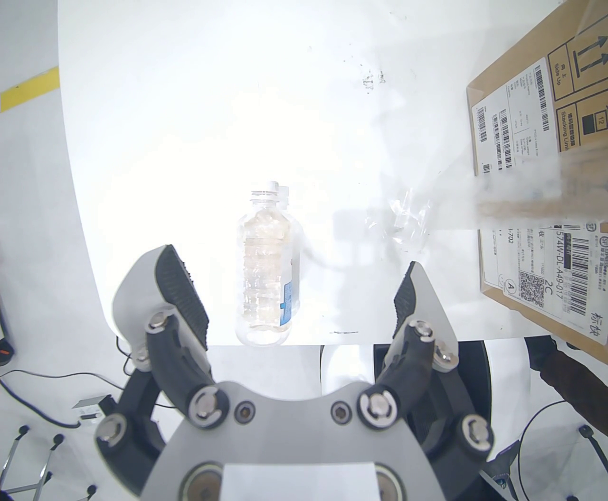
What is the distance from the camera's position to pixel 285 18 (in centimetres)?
24.0

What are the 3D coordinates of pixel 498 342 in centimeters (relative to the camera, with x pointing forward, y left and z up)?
(53.3, -50.5, -22.3)

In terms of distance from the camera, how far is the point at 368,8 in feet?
0.75

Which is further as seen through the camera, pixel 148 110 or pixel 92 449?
pixel 92 449

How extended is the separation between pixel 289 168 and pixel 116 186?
0.782 feet

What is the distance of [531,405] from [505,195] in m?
0.75

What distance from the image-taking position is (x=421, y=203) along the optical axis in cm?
26.3

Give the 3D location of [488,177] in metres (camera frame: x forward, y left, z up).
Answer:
(0.226, -0.203, 0.080)

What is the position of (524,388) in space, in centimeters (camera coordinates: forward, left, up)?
(55.1, -61.6, -36.5)

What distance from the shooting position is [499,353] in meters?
0.54

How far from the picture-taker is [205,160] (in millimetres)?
279

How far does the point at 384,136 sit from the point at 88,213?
408mm

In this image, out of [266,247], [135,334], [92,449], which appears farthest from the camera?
[92,449]

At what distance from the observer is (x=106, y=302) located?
332 mm

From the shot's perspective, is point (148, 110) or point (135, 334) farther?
point (148, 110)

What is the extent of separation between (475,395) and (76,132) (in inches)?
39.50

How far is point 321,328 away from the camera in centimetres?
30.4

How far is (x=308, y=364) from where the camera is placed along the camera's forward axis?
3.297 feet

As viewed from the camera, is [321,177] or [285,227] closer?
[285,227]

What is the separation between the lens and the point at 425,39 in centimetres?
22.9

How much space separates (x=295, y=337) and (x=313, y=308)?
50 millimetres

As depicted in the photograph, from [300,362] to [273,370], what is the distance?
0.13 metres

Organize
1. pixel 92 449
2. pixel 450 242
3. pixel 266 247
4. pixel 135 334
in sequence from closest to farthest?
pixel 135 334, pixel 266 247, pixel 450 242, pixel 92 449
